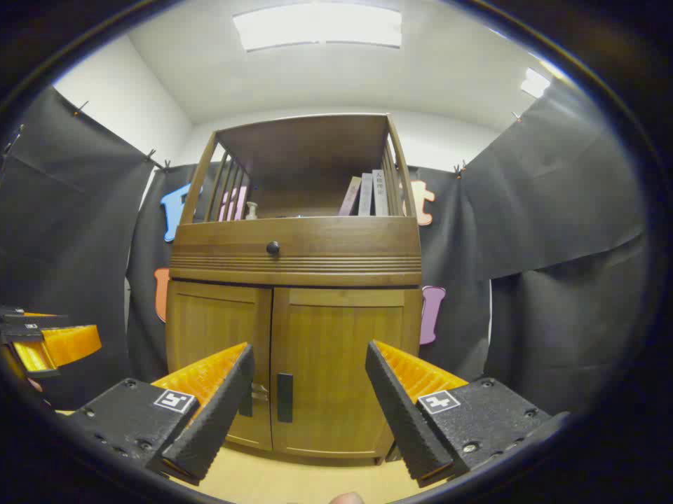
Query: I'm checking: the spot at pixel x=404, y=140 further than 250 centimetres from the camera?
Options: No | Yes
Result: No
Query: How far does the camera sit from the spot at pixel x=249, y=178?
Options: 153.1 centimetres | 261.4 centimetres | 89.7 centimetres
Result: 89.7 centimetres
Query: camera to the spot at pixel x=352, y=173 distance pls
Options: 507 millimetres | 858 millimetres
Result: 858 millimetres
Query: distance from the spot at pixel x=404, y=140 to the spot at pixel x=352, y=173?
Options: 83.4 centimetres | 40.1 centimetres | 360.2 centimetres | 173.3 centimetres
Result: 83.4 centimetres
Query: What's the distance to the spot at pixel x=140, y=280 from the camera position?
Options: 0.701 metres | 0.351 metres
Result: 0.701 metres
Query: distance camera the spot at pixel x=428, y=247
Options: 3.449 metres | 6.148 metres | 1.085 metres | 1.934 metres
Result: 1.085 metres
